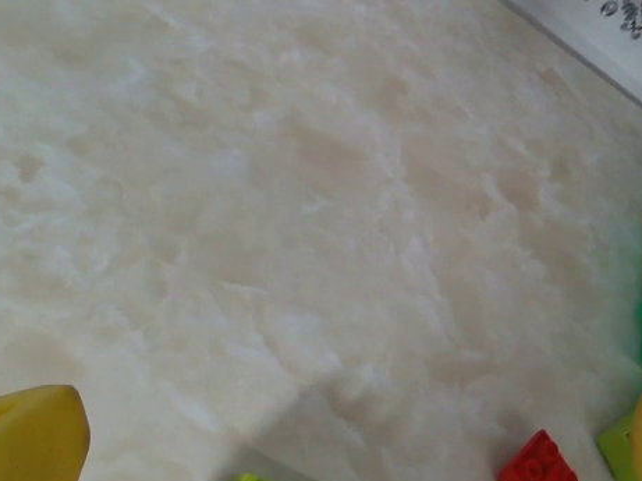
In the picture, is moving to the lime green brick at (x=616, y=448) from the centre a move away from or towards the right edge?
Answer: towards
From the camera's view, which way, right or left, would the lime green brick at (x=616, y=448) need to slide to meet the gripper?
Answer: left
